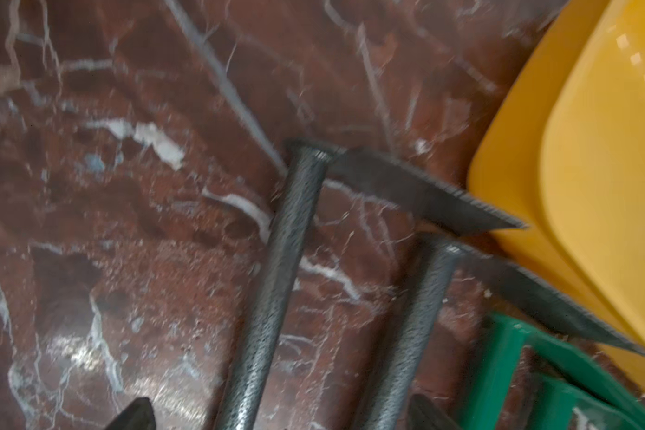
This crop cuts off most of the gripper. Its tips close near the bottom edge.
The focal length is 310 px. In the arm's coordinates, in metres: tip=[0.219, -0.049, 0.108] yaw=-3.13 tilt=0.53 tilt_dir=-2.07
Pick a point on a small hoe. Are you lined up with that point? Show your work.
Small hoe: at (270, 295)
Spot straight below the gripper: (234, 318)
Offset right in the image ≈ 0.017 m
Offset up in the image ≈ 0.018 m
Image right, in the arm's axes = (cos(yaw), sin(yaw)) = (cos(-3.13), sin(-3.13)) = (-1.000, -0.012)
Image up, in the arm's axes = (-sin(yaw), cos(yaw)) = (0.012, -1.000)
Move = offset right · image right + offset up · image up = 0.017 · (-1.000, -0.012) + 0.018 · (0.012, -1.000) = (-0.017, -0.018) m
Goal = tip + move = (0.219, -0.049) + (-0.017, -0.018) = (0.202, -0.067) m
Length of the move = √((-0.017)² + (-0.018)²) = 0.025 m
Lined up (within 0.02 m)? 0.025 ≥ 0.02, so no
